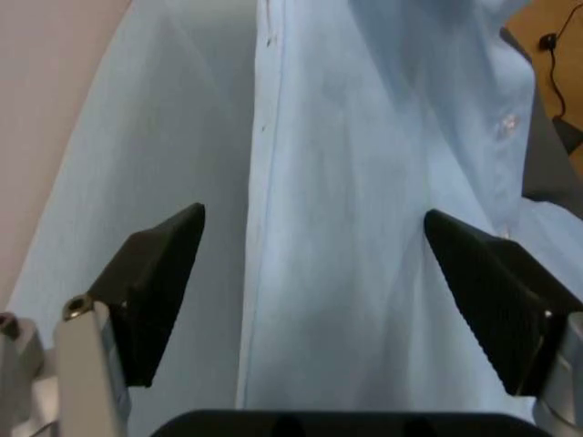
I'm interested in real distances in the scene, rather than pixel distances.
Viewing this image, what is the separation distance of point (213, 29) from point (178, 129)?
17.7 cm

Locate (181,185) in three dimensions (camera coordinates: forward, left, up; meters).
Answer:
(0.558, 0.203, 0.050)

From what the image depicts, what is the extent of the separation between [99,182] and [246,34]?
360mm

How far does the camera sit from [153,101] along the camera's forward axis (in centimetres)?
52.7

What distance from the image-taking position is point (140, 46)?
0.54m

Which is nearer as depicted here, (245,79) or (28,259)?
(28,259)

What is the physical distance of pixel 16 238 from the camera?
0.40 meters

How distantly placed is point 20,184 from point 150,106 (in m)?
0.21

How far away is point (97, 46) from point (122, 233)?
0.31 metres

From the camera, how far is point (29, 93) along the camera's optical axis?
1.462 feet

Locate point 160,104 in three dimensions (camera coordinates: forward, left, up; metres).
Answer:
(0.539, 0.235, 0.160)

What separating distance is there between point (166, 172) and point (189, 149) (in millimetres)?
73

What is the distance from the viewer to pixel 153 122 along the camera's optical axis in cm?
52.0

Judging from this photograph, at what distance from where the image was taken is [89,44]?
0.54 meters

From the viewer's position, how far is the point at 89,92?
0.50 m

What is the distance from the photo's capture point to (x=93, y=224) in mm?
420

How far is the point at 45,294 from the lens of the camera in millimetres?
376

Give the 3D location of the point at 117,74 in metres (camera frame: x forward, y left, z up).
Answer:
(0.508, 0.298, 0.191)

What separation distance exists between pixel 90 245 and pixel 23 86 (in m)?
0.22

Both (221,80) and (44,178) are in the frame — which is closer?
(44,178)
